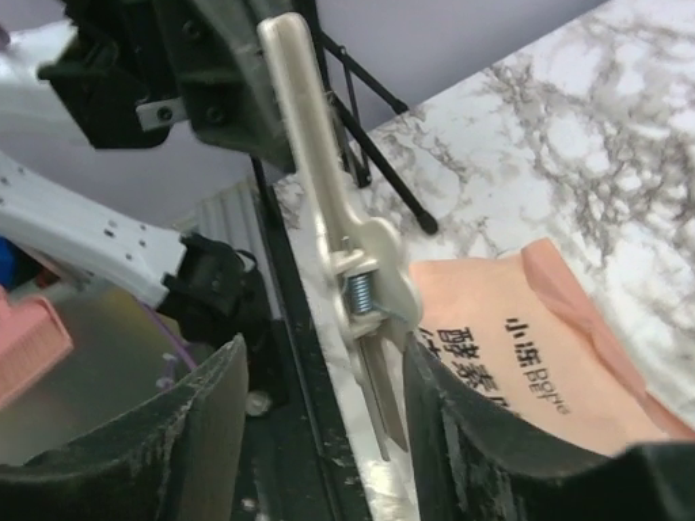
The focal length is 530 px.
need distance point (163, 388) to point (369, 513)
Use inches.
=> 11.7 in
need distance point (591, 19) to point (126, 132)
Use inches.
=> 25.8 in
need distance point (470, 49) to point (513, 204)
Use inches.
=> 11.3 in
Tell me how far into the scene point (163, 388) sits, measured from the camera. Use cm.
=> 61.9 cm
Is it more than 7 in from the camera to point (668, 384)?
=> yes
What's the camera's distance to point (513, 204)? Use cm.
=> 58.3 cm
